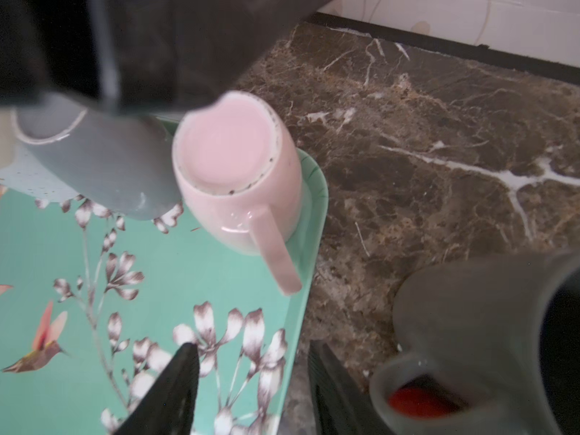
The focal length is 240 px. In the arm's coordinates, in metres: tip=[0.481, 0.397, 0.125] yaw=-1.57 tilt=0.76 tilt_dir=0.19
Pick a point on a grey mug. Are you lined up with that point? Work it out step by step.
Grey mug: pixel (498, 320)
Spot straight below the gripper: (274, 320)
Offset right in the picture: about 0.092 m
Offset up in the picture: about 0.011 m
Picture right, in the arm's axes = (cos(yaw), sin(yaw)) = (cos(-1.57), sin(-1.57)) = (0.001, -1.000)
Picture up, in the arm's axes = (-sin(yaw), cos(yaw)) = (1.000, 0.001)
Move = offset right * picture right + offset up * picture up = 0.092 * (0.001, -1.000) + 0.011 * (1.000, 0.001) = (0.011, -0.092) m
New position = tip + move = (0.481, 0.397) + (0.011, -0.092) = (0.492, 0.305) m
Length of the move = sqrt(0.011^2 + (-0.092)^2) = 0.093 m
Lined up (within 0.02 m)? 0.093 >= 0.02, so no
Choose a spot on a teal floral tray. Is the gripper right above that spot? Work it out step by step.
Teal floral tray: pixel (56, 301)
Spot straight below the gripper: (274, 320)
Offset right in the picture: about -0.196 m
Offset up in the picture: about 0.013 m
Picture right, in the arm's axes = (cos(yaw), sin(yaw)) = (cos(-1.57), sin(-1.57)) = (0.001, -1.000)
Picture up, in the arm's axes = (-sin(yaw), cos(yaw)) = (1.000, 0.001)
Move = offset right * picture right + offset up * picture up = -0.196 * (0.001, -1.000) + 0.013 * (1.000, 0.001) = (0.013, 0.196) m
New position = tip + move = (0.481, 0.397) + (0.013, 0.196) = (0.494, 0.593) m
Length of the move = sqrt(0.013^2 + 0.196^2) = 0.196 m
Lined up (within 0.02 m)? 0.196 >= 0.02, so no
